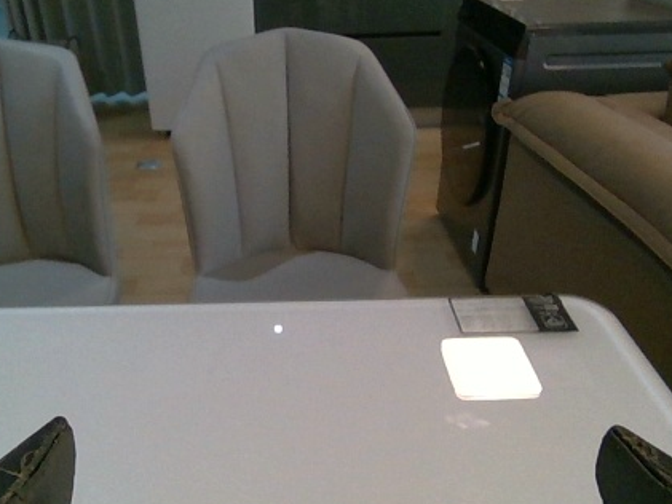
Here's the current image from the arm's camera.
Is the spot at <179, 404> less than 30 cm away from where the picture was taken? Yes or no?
No.
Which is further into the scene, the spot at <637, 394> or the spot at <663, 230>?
spot at <663, 230>
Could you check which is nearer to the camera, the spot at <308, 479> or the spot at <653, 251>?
spot at <308, 479>
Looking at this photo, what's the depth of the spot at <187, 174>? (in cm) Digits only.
115.6
